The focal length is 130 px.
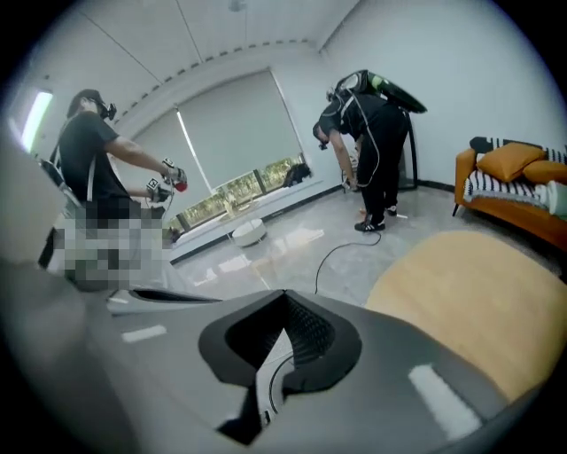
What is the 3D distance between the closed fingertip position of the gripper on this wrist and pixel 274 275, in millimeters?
986

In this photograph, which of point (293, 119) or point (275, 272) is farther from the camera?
point (293, 119)

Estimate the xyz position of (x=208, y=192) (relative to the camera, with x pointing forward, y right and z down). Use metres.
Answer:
(2.037, -1.335, -0.519)

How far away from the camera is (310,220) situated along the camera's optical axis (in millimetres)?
1667

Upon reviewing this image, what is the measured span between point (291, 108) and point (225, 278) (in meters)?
2.584

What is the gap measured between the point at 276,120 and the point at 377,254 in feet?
7.748

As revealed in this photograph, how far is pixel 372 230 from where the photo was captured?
1.026 metres

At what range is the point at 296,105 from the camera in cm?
176.6

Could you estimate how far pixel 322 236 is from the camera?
1272 millimetres

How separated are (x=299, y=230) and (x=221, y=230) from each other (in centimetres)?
132.2

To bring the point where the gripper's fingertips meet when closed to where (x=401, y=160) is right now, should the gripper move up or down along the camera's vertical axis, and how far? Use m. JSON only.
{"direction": "up", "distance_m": 0.833}

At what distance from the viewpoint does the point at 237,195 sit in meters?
2.232

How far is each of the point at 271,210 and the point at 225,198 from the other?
84.9 centimetres

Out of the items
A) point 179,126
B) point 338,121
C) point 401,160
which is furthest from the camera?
point 179,126

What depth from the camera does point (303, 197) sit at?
88.30 inches

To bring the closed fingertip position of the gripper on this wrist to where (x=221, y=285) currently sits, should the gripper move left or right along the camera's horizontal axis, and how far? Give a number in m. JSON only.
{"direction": "left", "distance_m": 0.616}

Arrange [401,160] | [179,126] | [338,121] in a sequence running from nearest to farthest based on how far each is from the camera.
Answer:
[338,121] < [401,160] < [179,126]

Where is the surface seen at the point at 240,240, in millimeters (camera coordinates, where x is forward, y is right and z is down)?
(1548, -567, 206)

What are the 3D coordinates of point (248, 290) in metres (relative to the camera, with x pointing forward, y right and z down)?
(0.956, -0.306, 0.520)

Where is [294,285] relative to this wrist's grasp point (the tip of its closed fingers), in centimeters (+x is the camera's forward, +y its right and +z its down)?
(75.9, 5.3, 36.7)

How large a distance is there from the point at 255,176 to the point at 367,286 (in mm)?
2176

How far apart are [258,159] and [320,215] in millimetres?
1366

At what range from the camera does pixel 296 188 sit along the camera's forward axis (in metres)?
2.162

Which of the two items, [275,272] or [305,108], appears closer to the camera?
[275,272]

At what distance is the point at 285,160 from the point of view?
2.219 meters

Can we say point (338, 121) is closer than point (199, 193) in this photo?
Yes

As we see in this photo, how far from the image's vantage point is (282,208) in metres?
2.219
